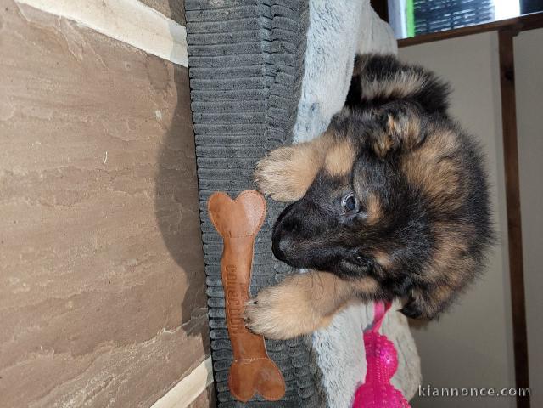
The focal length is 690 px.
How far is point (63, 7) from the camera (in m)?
0.55
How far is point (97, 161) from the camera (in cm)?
58.2
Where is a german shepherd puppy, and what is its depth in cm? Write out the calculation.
Position in the image: (375, 206)
Edge pixels: (293, 336), (444, 83)
Apparent size = sqrt((444 - 293)^2 + (336 - 83)^2) = 295 px
True size: about 29.7 cm
Distance = focal length * true size / apparent size = 690 * 29.7 / 295 = 69.5 cm
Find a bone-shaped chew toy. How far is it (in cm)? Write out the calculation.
Position in the image: (237, 294)
Edge pixels: (225, 194), (254, 394)
Apparent size = sqrt((254 - 225)^2 + (394 - 194)^2) = 202 px
True size: about 19.4 cm
Distance = focal length * true size / apparent size = 690 * 19.4 / 202 = 66.3 cm
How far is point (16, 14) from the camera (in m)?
0.52
